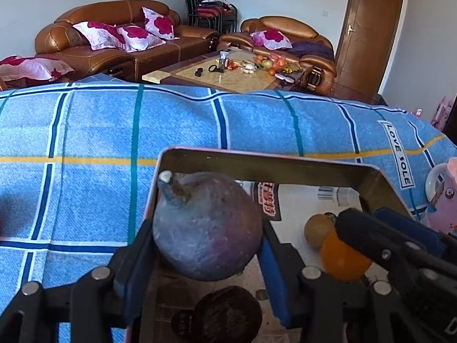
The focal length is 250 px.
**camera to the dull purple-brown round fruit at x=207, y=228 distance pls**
~8.7 cm

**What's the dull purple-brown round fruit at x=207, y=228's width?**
~4.4 cm

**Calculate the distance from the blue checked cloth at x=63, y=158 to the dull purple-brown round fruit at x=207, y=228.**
~16.3 cm

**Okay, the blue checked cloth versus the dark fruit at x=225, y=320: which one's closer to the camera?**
the dark fruit

